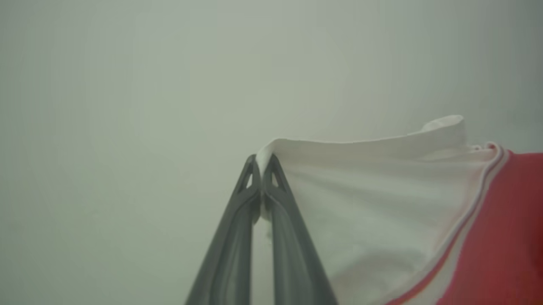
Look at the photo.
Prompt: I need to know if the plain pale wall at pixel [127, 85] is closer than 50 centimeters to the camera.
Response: yes

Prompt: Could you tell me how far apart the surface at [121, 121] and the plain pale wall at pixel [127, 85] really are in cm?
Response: About 7.3 centimeters apart.

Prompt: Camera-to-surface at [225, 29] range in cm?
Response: Roughly 39.5 centimeters.

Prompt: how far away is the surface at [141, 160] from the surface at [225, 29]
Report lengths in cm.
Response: The distance is about 30.2 centimeters.

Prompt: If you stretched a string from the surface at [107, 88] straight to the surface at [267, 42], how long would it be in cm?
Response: About 31.1 centimeters.

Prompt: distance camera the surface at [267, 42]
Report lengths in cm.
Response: I'd estimate 39.8 centimeters.

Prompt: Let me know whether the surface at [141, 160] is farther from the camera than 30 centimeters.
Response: yes

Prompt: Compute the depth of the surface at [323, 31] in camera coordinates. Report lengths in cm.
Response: Approximately 40.6 centimeters.

